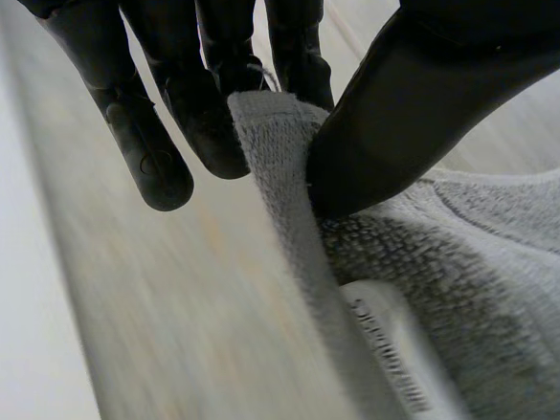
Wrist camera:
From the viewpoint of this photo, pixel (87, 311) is 52.5cm away.
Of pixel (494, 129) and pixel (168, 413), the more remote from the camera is pixel (494, 129).
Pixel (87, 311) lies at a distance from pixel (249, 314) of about 22.9cm.
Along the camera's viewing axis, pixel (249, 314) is 51.2cm out.
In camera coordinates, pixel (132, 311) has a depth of 52.1cm.
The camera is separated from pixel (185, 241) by 54.5cm.
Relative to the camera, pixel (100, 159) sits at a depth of 58.9cm.
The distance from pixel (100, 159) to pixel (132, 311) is 24.4cm.
